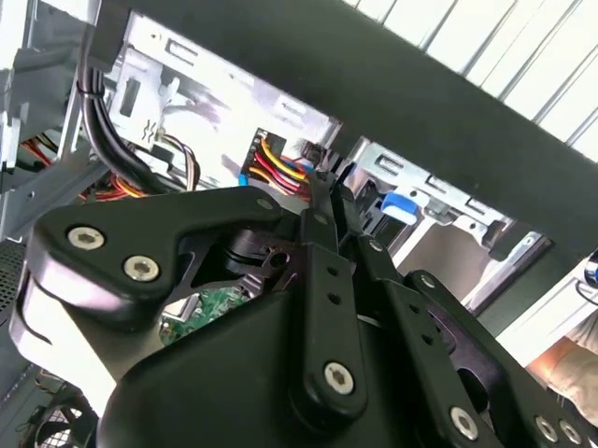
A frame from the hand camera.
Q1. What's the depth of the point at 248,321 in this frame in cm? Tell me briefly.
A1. About 7.5 cm from the camera.

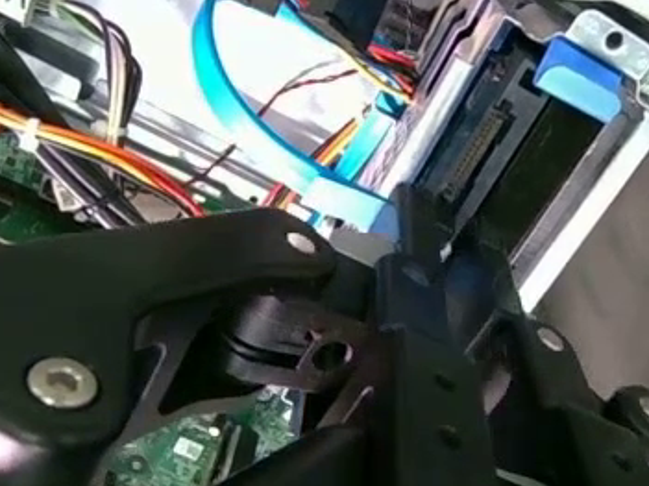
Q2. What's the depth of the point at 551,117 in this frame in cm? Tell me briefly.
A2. About 14.8 cm from the camera.

